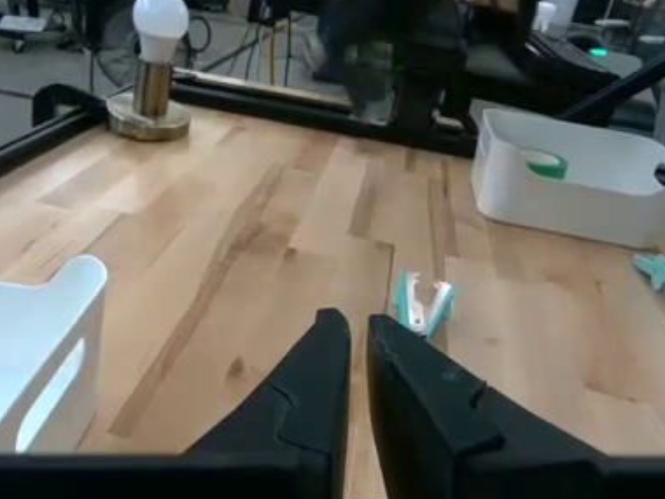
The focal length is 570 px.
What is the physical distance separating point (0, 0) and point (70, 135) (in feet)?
11.52

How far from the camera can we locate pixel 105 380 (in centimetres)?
32.8

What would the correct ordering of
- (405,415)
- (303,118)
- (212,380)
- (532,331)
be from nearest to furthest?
(405,415) → (212,380) → (532,331) → (303,118)

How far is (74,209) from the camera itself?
1.543 ft

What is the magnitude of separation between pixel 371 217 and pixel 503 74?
57.9 centimetres

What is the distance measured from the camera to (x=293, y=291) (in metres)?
0.43

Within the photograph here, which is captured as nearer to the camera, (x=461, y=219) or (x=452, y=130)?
(x=461, y=219)

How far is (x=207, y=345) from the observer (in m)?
0.37

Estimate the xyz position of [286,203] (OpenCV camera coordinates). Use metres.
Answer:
(-0.045, -0.044, 0.539)

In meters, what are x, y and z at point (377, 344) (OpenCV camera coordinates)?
(0.007, 0.015, 0.093)

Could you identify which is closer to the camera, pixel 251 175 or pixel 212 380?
pixel 212 380

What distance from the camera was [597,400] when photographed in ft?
1.27

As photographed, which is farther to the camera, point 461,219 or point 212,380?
point 461,219

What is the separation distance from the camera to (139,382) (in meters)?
0.33

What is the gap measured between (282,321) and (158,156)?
0.926ft

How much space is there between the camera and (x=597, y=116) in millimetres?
875

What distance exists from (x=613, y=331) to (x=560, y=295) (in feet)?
0.17

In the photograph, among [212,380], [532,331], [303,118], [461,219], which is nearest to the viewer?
[212,380]

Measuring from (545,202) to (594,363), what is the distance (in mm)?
221

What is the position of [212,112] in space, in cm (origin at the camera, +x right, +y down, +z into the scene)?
(-15.6, -17.7, 72.6)

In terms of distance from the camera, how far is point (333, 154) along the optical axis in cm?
66.6

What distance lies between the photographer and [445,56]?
0.72m

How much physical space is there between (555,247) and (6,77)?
3.00 meters
